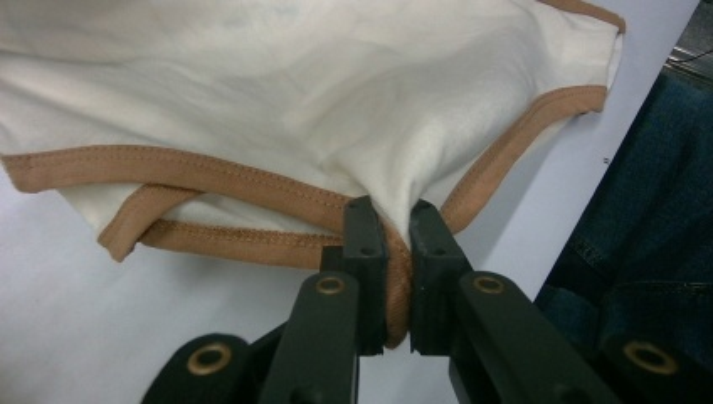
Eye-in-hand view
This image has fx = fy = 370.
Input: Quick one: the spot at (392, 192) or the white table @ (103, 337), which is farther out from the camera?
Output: The white table @ (103, 337).
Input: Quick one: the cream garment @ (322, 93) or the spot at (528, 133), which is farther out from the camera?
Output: The cream garment @ (322, 93).
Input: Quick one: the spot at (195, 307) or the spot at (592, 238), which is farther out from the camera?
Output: The spot at (592, 238).
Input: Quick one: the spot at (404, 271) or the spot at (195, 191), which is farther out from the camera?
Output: The spot at (195, 191).
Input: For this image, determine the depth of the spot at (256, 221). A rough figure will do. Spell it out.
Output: One hundred twenty-one millimetres.
